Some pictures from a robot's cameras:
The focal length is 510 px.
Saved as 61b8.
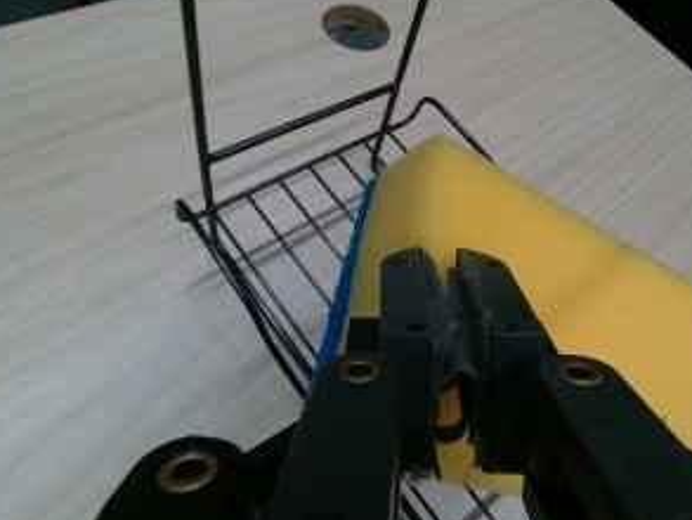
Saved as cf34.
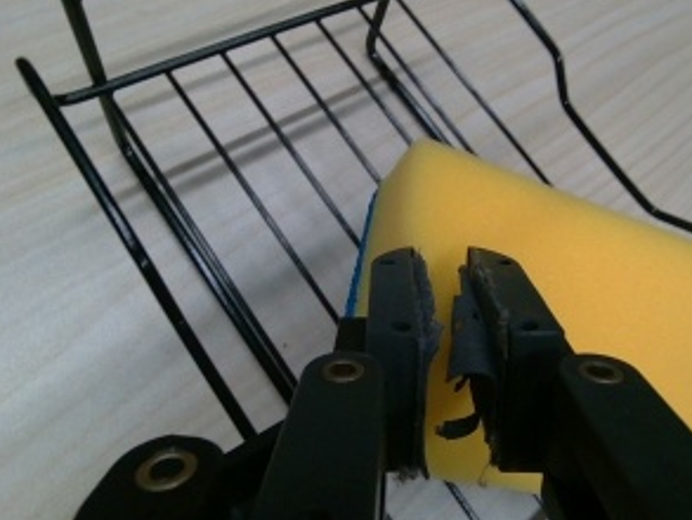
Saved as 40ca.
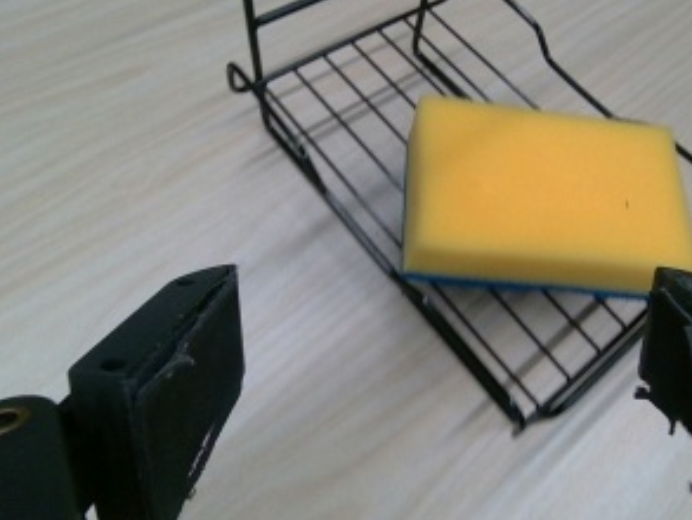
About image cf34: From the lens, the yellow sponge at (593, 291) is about 10.2 centimeters away.
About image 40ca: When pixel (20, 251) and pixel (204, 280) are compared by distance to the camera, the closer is pixel (204, 280).
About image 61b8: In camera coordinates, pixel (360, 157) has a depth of 31.4 centimeters.
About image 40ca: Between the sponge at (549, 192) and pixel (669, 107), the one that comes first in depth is the sponge at (549, 192).
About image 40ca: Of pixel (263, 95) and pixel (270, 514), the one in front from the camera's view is pixel (270, 514).
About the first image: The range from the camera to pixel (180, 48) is 33.3 centimeters.
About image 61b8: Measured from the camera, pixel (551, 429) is 6.5 centimeters away.
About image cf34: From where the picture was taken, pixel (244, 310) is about 16.9 centimeters away.
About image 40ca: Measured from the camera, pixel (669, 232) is 18.4 centimeters away.
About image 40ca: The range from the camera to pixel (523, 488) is 20.7 centimeters.
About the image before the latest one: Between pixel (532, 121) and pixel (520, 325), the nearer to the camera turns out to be pixel (520, 325).
